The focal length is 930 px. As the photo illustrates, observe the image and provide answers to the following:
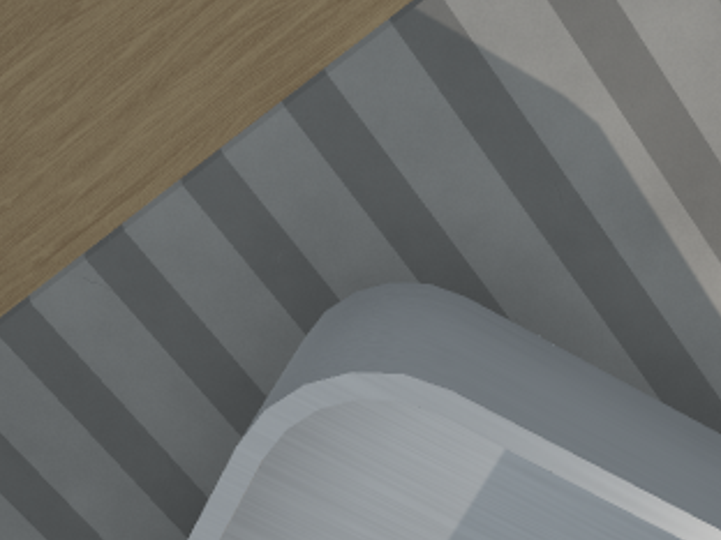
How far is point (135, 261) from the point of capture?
12.14 inches

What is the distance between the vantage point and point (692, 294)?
284 millimetres

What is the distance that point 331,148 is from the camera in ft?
0.950

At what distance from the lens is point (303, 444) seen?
31.3 cm

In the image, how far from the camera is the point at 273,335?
308mm

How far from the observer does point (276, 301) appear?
30.5 centimetres
